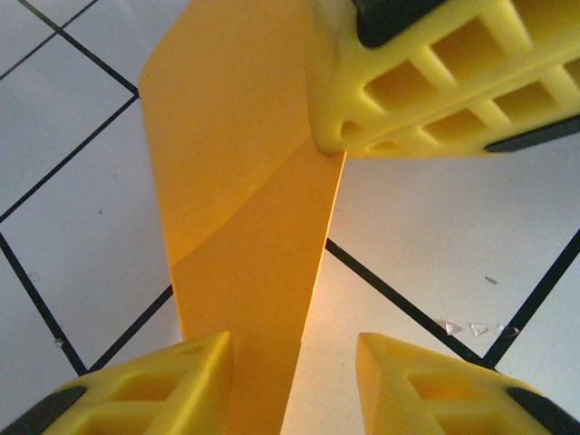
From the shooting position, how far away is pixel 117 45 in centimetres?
21.5

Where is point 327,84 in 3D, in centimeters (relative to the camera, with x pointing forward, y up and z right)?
(6.2, 2.4, 0.7)

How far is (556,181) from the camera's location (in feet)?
0.415

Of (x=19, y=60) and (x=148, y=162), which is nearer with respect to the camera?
(x=148, y=162)

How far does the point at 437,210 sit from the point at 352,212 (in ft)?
0.101

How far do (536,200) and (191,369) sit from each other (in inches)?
4.94

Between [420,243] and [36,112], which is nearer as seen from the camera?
[420,243]

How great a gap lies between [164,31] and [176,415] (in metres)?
0.216

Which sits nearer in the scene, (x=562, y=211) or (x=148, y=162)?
(x=562, y=211)

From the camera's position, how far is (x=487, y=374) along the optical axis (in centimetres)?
6.9

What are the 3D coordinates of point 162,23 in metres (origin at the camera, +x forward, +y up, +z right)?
(0.214, 0.118, -0.076)

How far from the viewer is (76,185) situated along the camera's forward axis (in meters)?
0.177

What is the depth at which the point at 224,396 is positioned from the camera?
0.282ft

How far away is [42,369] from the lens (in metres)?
0.142

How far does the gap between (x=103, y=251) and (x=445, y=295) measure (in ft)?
0.459

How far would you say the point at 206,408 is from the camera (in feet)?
0.227

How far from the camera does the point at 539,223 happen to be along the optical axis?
122mm

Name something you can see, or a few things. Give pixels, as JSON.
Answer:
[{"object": "folded orange paper", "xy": [240, 172]}]
